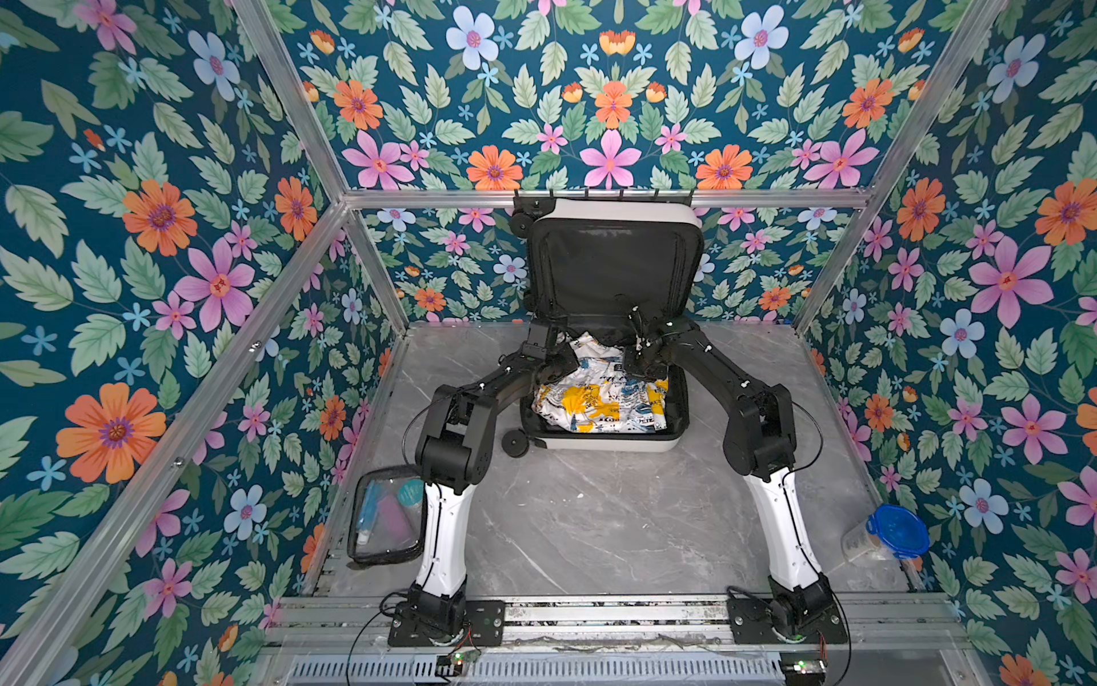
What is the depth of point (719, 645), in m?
0.729
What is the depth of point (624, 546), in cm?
83.7
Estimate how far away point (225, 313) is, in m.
0.665
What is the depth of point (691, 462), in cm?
95.7
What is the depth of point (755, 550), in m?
0.836
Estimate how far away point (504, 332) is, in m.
1.234
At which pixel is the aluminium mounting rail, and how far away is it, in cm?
(297, 627), 76.3 cm
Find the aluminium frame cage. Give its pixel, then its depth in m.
(189, 423), 0.568 m
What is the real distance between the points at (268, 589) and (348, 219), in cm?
76.0
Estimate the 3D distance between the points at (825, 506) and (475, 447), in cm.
76.2
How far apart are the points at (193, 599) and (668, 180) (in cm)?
111.9
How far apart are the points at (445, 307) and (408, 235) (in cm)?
24.0
